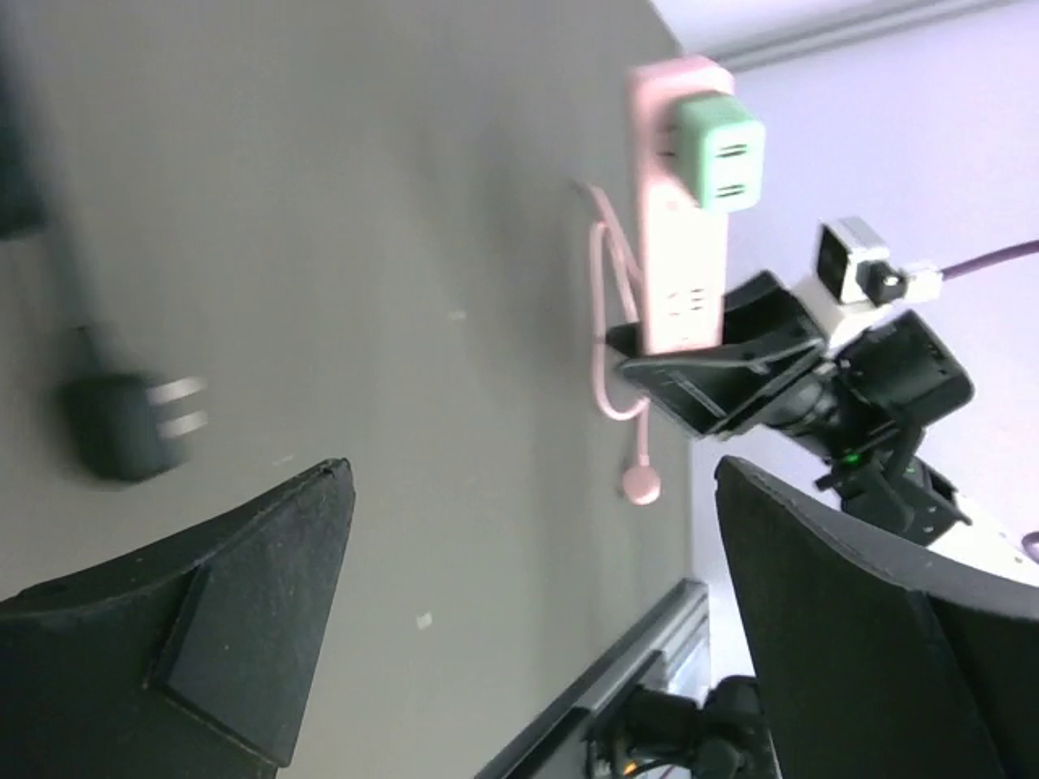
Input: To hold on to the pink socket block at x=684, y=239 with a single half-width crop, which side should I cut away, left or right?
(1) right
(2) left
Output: 2
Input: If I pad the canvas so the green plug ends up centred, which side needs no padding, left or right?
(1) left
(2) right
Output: 1
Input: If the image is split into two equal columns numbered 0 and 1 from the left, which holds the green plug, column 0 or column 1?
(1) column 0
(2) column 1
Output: 2
